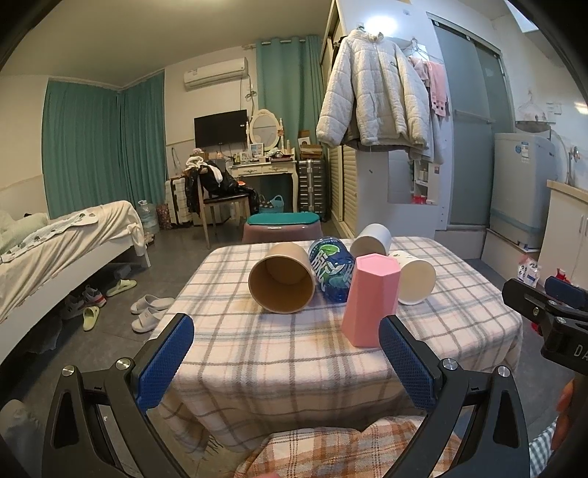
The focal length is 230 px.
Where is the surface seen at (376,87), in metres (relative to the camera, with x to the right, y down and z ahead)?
(0.486, -0.876, 0.904)

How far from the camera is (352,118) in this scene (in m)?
1.010

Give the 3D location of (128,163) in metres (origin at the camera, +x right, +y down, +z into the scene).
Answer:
(-2.553, -1.424, 2.824)

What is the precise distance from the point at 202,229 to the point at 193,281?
2.341m

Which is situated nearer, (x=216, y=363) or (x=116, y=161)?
(x=216, y=363)

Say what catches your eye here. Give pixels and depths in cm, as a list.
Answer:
- blue printed cup (330, 270): 30.4 cm
- white printed cup (415, 278): 28.7 cm
- pink faceted cup (370, 300): 21.7 cm
- small table (257, 371): 21.6 cm
- brown cup (282, 278): 37.6 cm

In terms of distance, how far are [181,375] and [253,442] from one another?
0.182 m

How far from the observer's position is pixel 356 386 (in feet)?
0.663

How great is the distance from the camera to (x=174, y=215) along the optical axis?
2.677 metres

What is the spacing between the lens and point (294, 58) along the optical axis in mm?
2139

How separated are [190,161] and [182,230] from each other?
1.085 m

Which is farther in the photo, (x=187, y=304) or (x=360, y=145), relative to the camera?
(x=360, y=145)

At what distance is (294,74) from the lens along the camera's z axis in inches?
88.11

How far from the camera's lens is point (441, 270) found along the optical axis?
14.81 inches

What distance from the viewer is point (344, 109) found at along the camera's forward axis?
0.947 metres

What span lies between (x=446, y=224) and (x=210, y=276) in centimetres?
164.6

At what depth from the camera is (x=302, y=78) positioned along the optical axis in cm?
225.7

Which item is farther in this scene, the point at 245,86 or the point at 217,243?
the point at 245,86
